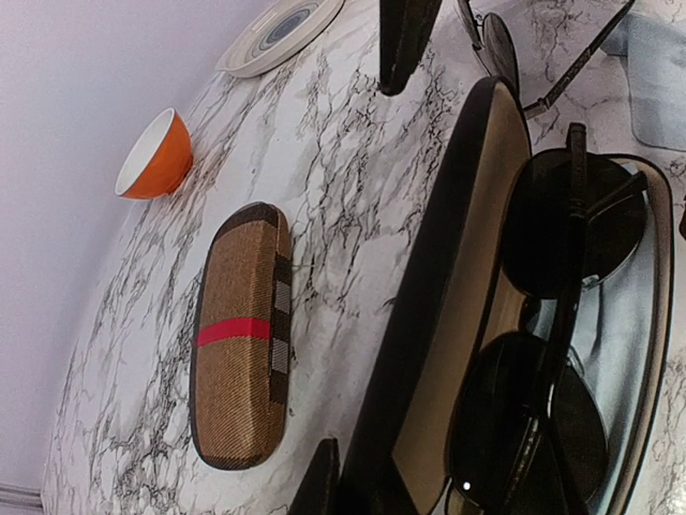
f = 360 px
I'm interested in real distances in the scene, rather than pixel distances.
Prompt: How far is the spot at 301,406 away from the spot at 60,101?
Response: 528 millimetres

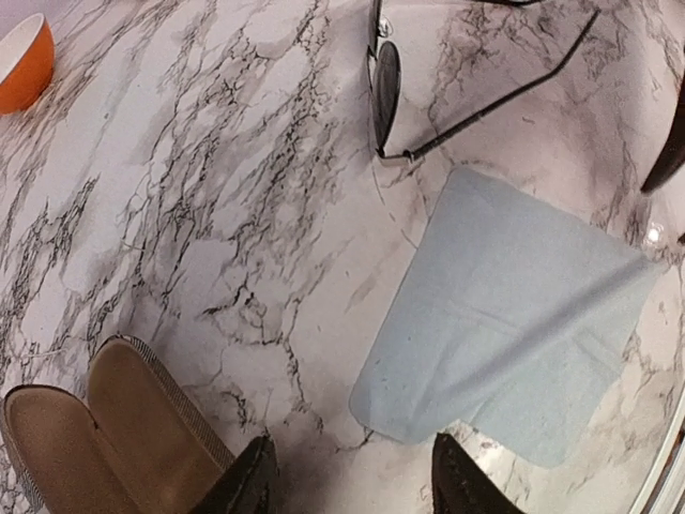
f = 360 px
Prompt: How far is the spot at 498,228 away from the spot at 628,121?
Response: 133 millimetres

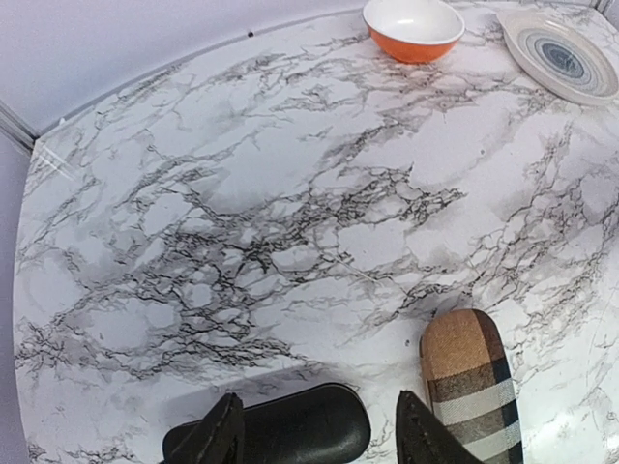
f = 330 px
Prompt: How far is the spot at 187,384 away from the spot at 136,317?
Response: 82 millimetres

